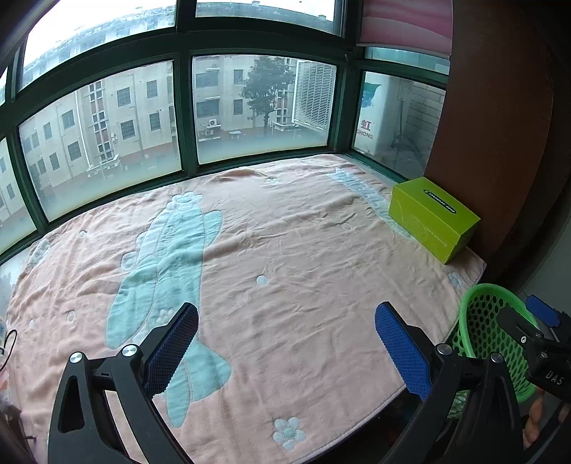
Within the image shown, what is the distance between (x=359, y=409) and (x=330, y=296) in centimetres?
18.2

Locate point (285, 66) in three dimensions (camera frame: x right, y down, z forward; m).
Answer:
(0.001, -0.614, 0.582)

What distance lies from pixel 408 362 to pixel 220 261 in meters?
0.36

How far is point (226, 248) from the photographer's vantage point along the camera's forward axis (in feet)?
1.34

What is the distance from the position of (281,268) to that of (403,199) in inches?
13.15

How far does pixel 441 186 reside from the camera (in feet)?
1.56

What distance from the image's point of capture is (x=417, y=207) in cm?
42.9

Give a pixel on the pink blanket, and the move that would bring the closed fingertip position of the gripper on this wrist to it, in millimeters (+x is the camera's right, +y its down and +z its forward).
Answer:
(285,257), offset (1, -8, 270)

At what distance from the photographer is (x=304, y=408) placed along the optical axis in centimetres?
20.8

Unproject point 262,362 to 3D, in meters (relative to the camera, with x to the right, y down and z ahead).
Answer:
(-0.030, 0.155, 0.253)

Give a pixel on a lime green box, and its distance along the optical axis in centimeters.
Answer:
(433, 220), 39.5 centimeters

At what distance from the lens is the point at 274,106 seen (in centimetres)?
67.7

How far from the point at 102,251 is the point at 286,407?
0.49 meters

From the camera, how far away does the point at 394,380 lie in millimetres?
227

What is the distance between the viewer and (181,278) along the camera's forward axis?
1.145 ft

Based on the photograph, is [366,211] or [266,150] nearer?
[366,211]

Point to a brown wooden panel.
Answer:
(499, 125)

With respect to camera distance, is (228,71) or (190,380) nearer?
(190,380)

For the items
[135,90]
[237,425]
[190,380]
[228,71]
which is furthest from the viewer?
[228,71]

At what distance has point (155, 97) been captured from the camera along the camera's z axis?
1.489 feet
